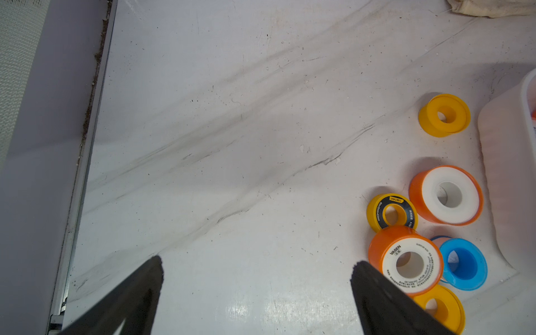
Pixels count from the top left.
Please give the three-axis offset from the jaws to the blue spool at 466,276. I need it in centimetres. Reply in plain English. About 24.5 centimetres to the right, 12.6 centimetres down and 8.3 centimetres forward.
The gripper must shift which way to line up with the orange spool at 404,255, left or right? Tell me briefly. Right, judging by the image.
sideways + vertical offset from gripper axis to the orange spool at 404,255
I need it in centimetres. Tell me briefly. You'd move 17.7 centimetres to the right and 11.2 centimetres down.
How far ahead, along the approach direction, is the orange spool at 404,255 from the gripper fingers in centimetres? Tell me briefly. It's 10.0 centimetres.
